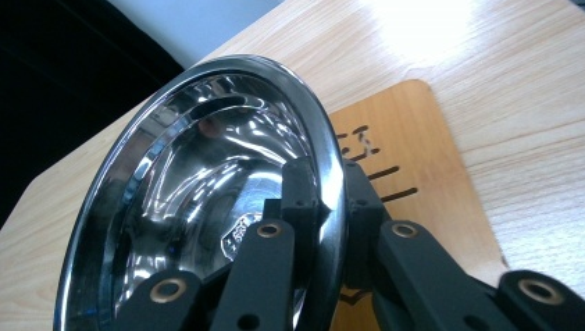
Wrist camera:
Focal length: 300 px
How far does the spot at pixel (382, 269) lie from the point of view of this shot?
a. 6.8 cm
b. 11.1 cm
a. 6.8 cm
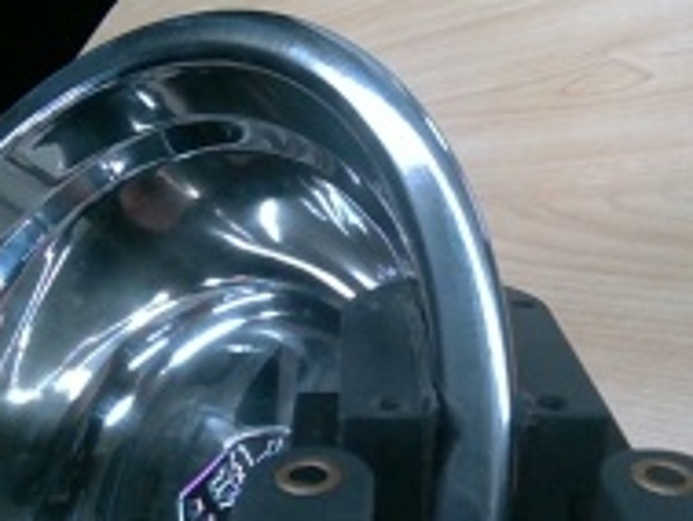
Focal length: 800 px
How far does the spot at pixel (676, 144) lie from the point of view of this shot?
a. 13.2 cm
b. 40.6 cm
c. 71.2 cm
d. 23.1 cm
d. 23.1 cm
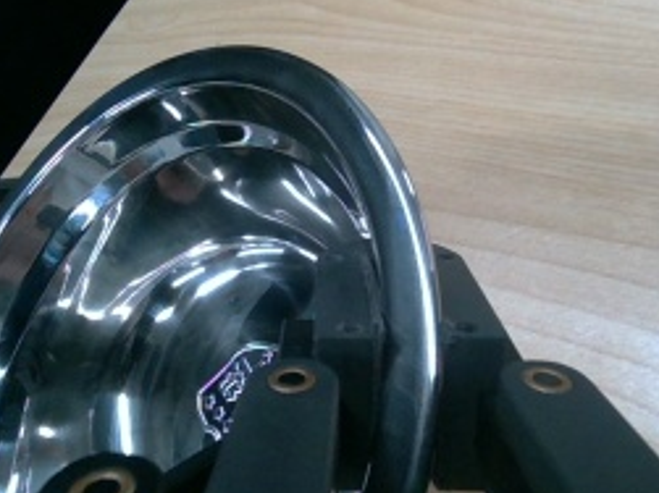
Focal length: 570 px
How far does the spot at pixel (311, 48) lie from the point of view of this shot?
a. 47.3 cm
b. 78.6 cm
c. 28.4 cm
c. 28.4 cm
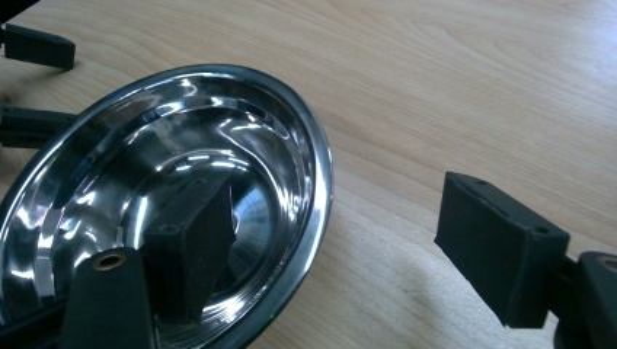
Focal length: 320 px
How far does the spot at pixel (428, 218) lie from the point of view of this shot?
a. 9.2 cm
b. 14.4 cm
b. 14.4 cm
